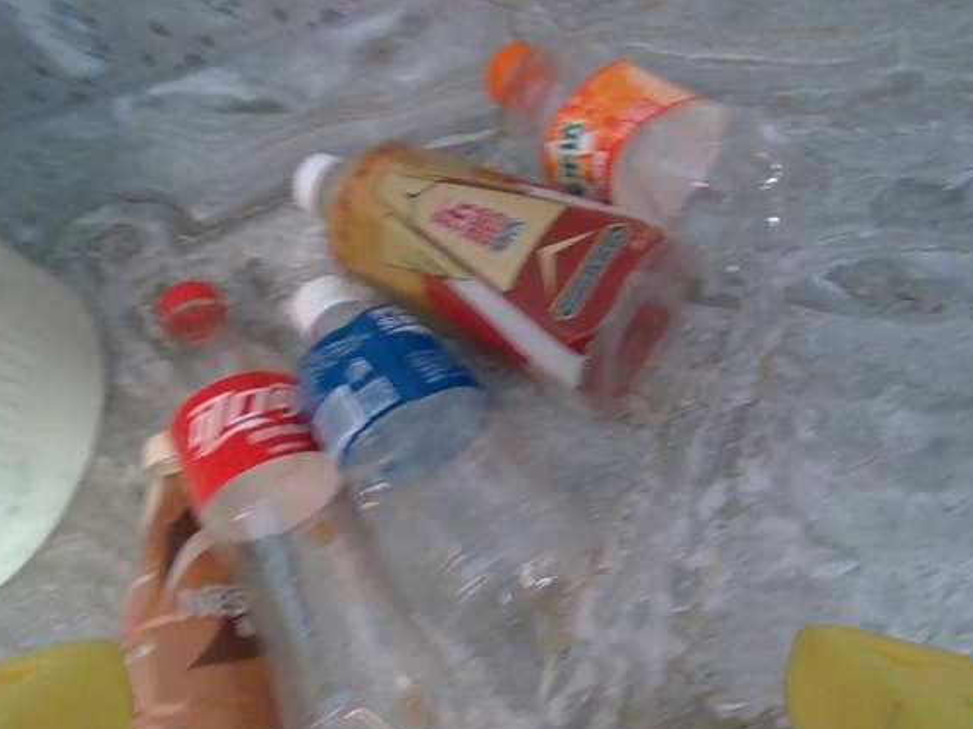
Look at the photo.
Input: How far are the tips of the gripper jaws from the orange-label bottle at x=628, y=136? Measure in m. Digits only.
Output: 0.214
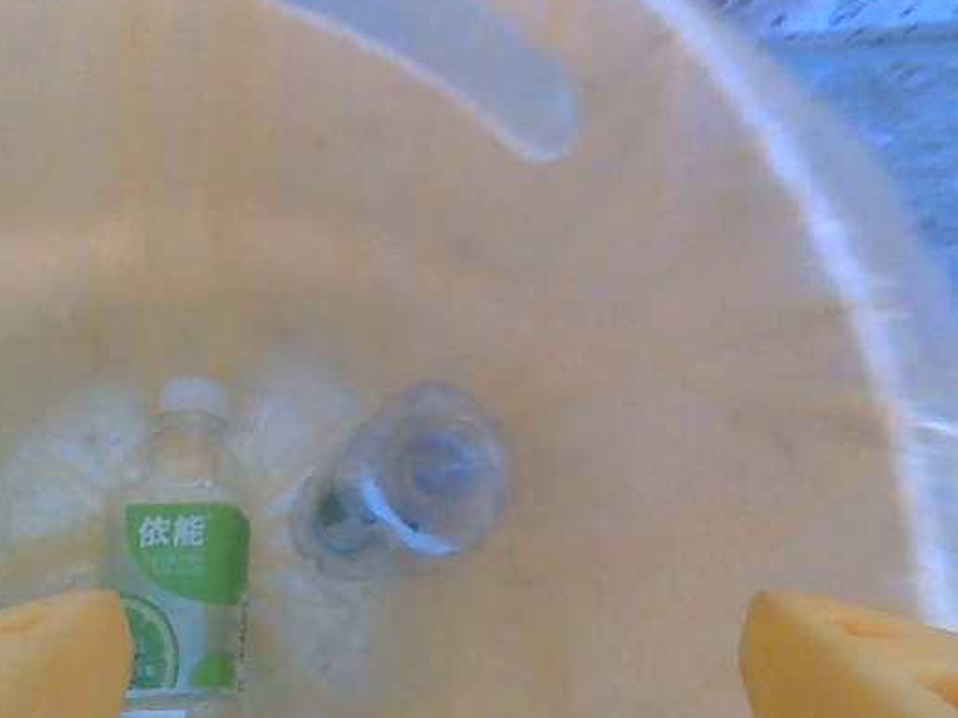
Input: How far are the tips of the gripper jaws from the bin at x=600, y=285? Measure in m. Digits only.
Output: 0.101
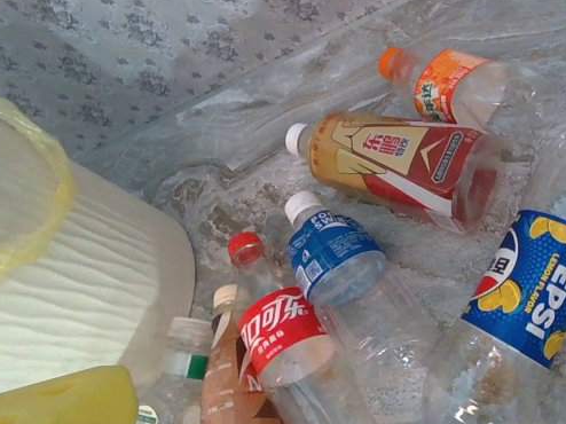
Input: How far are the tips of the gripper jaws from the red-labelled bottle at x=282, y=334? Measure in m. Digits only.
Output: 0.227
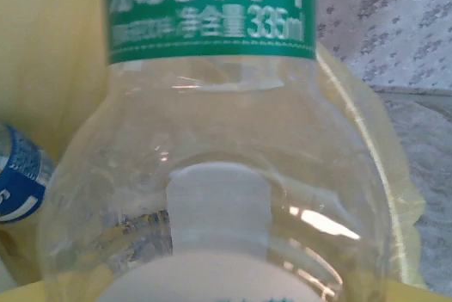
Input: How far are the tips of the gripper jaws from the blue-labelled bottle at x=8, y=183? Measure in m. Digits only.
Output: 0.188
